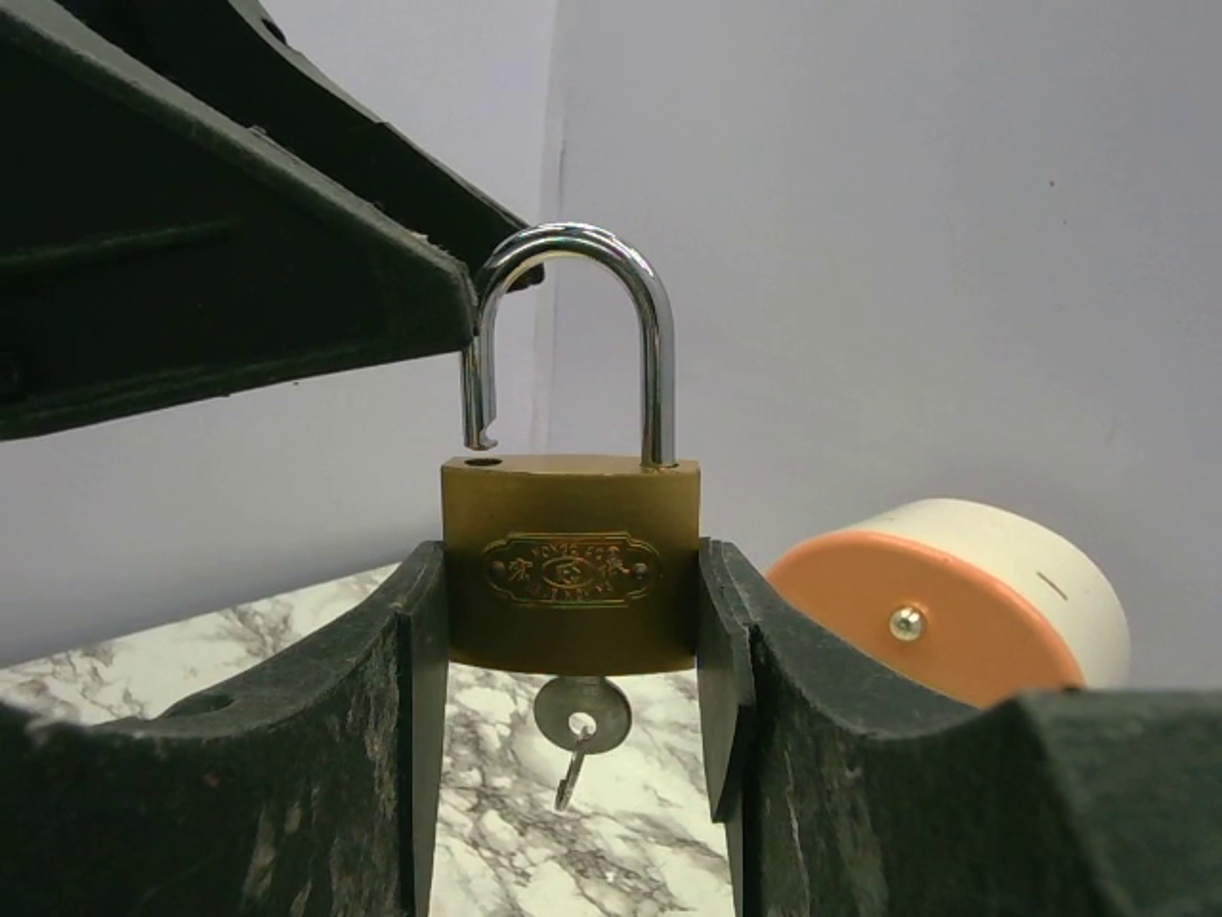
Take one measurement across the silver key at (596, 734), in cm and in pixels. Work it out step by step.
Real span ≈ 1.6 cm
Edges: (555, 745), (631, 726)
Apparent span = √((631 − 555)² + (745 − 726)²) = 78 px
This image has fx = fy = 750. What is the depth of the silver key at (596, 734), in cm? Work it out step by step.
Depth = focal length × real span ÷ apparent span = 750 × 1.6 ÷ 78 = 15.4 cm
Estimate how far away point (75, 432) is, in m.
0.624
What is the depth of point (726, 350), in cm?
79.0
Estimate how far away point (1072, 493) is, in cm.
59.5
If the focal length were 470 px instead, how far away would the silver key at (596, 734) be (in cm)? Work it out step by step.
Depth = focal length × real span ÷ apparent span = 470 × 1.6 ÷ 78 = 9.6 cm
